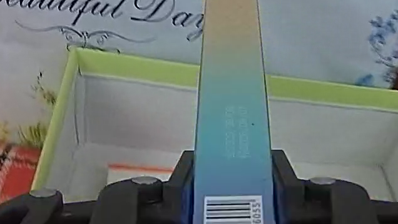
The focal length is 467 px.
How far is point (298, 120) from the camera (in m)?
0.36
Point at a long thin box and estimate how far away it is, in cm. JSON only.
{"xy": [231, 99], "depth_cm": 13.8}
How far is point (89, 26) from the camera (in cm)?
30.7
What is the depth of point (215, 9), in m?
0.17
